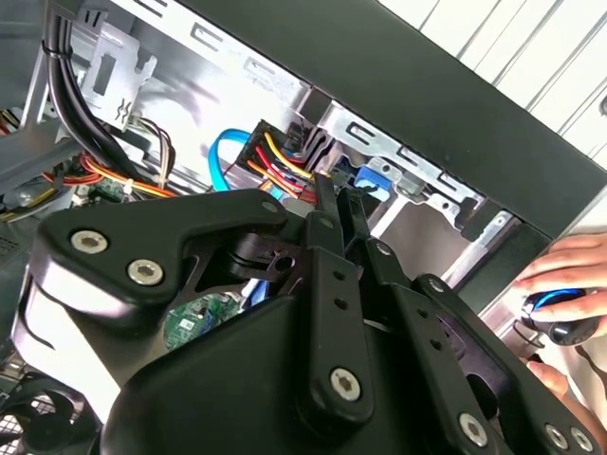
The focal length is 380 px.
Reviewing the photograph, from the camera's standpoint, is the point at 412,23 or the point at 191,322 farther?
the point at 191,322

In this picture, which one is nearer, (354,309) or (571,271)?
(354,309)

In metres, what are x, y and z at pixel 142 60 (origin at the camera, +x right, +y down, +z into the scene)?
(-0.104, -0.108, 0.243)

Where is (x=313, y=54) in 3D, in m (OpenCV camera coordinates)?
(0.004, -0.062, 0.136)

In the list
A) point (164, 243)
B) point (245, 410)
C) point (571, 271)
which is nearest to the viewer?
point (245, 410)

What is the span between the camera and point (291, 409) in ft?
0.205

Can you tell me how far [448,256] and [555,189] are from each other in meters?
0.062

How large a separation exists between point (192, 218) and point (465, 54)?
289 millimetres

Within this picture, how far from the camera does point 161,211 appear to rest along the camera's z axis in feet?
0.287

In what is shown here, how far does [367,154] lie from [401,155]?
0.061 ft

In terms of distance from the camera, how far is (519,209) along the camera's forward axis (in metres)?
0.164

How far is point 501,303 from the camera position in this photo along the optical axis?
0.404 meters

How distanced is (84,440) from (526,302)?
17.67 inches

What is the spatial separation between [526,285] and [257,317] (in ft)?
1.255

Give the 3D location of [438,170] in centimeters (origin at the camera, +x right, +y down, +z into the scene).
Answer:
(5.8, -2.4, 16.1)

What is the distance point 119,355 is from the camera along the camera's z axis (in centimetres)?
6.6

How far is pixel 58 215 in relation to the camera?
0.233 ft

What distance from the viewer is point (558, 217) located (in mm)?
166

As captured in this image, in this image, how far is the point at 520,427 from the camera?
80mm

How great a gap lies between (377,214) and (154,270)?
5.32 inches

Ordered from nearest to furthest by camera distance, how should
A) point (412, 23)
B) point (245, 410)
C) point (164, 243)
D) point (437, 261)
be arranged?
point (245, 410) → point (164, 243) → point (437, 261) → point (412, 23)

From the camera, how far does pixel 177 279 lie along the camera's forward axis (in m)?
0.073
